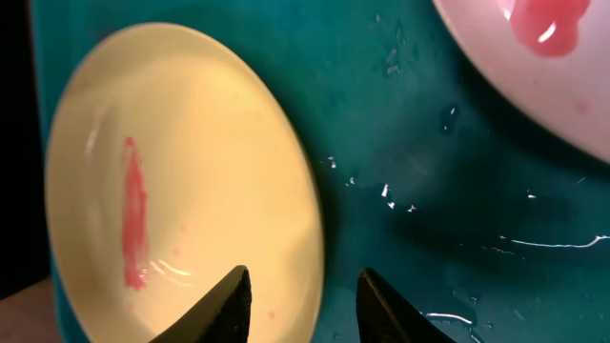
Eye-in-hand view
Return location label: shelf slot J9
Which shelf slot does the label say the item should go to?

The label says it should go to shelf slot J9.

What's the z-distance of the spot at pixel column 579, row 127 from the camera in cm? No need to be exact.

8

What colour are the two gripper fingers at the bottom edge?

The gripper fingers are black.

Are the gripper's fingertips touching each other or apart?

Apart, with a gap between them

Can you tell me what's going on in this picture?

Two pale, rounded dishes with red marks on them sit on or over a dark teal surface dotted with shiny specks, with a gripper's two fingertips at the bottom.

